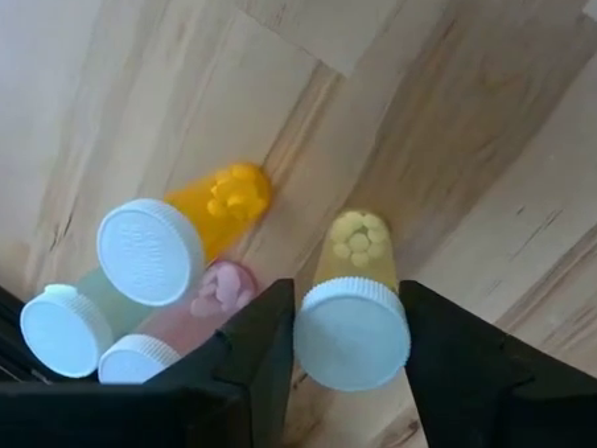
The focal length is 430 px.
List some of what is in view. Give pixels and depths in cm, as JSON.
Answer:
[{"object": "upright yellow bottle", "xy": [354, 243], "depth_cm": 12.7}]

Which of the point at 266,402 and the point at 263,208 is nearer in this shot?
the point at 266,402

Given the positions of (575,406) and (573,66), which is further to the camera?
(573,66)

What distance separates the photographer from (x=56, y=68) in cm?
16.9

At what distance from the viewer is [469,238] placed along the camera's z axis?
5.74 inches

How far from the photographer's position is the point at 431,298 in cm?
9.1

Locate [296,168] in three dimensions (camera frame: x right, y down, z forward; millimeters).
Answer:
(-1, -20, 155)

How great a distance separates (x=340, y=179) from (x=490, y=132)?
51mm

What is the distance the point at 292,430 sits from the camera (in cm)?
20.0

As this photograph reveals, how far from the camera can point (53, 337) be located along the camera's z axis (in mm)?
126

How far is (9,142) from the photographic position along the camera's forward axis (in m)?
0.189

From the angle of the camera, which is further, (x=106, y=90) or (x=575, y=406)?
(x=106, y=90)

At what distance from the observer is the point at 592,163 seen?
127 millimetres

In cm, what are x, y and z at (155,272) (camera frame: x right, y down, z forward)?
(-3.5, 1.2, 10.7)

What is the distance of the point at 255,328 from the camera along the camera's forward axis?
0.076 metres

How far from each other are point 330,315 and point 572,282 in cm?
10.1

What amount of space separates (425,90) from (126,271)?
0.337ft

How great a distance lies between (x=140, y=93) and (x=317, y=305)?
118 millimetres
